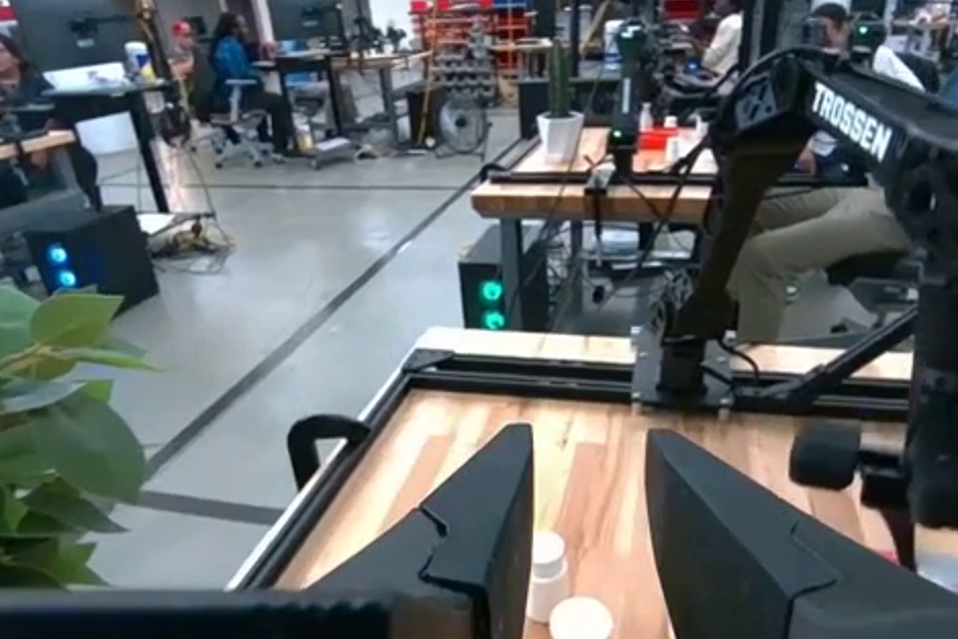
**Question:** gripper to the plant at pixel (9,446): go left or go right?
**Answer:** left

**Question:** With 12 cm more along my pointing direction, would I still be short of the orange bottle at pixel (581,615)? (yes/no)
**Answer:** yes

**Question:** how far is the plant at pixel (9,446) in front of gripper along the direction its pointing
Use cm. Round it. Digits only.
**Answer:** 7

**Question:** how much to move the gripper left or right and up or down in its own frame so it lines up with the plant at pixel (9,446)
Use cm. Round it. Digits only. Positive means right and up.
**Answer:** (-17, -4)

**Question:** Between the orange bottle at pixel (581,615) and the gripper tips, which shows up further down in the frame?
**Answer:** the orange bottle at pixel (581,615)

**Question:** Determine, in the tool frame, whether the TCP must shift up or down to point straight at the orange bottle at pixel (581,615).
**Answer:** down

